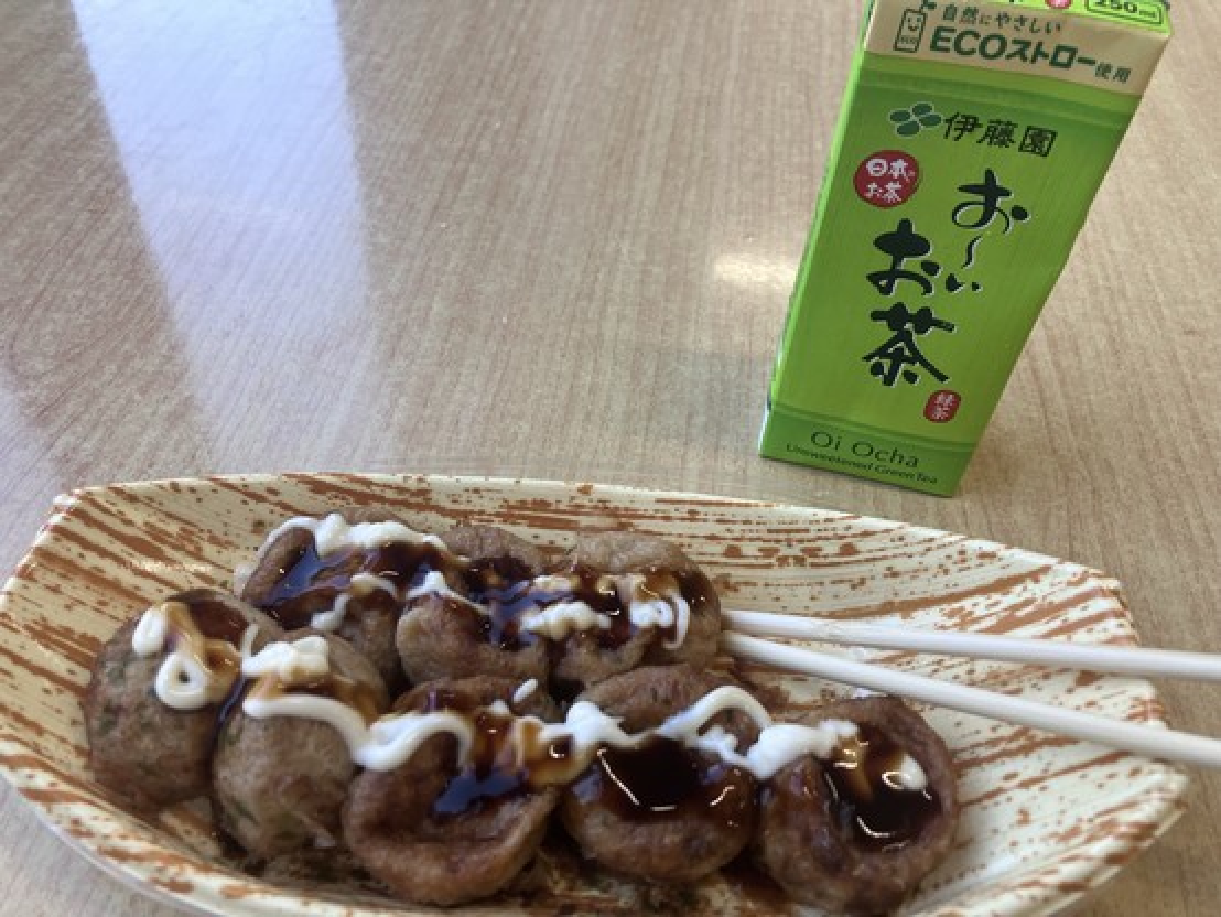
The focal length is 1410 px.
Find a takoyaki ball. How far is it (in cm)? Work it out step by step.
Position in the image: (450, 803)
Edge pixels: (402, 896), (516, 682)
Apparent size = sqrt((516 - 402)**2 + (896 - 682)**2) = 242 px
Physical size ~ 4.7 cm
Depth = focal length * physical size / apparent size = 1410 * 4.7 / 242 = 27.4 cm
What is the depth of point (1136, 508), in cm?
38.0
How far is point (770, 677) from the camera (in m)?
0.32
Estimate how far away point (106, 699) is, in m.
0.28
